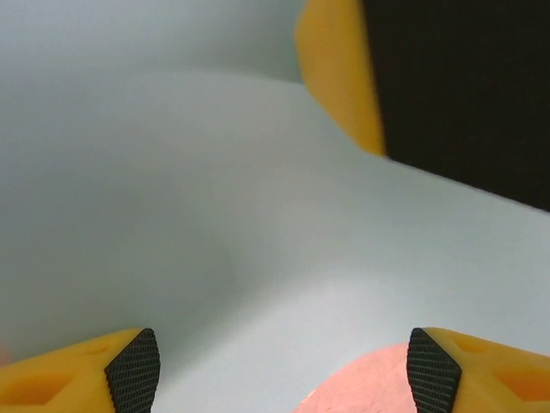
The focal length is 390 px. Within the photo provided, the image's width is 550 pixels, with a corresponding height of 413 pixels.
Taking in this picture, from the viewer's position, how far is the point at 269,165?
11.3 centimetres

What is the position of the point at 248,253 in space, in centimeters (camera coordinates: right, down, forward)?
(-0.7, 1.3, 11.1)

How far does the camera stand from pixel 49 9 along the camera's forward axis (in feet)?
0.255

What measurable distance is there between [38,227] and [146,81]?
0.040 metres

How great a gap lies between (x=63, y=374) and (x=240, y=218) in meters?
0.055

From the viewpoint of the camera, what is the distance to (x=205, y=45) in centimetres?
9.8

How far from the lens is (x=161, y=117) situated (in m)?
0.093

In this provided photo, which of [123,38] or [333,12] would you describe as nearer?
[333,12]

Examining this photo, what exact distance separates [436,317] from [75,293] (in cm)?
14.7

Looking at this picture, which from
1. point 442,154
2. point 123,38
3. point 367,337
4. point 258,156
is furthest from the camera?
point 367,337

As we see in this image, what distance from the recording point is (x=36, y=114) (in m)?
0.078

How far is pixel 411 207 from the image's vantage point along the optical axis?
0.155 m

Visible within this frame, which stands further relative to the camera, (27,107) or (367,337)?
(367,337)

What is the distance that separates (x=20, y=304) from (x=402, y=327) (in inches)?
5.22

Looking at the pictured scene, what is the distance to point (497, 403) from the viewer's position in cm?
5.9

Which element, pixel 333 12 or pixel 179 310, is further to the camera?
pixel 179 310

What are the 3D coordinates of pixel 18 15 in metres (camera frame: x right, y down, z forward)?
(-0.050, -0.037, 0.075)

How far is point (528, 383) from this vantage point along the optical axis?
7.1cm

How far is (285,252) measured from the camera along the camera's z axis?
0.389 ft

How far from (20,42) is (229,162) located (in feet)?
0.171

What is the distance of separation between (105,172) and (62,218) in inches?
0.53

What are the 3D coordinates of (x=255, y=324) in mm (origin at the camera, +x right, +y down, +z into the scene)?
(-6, 34, 114)

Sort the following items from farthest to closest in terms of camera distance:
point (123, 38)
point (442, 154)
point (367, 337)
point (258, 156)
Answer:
point (367, 337) > point (258, 156) > point (123, 38) > point (442, 154)
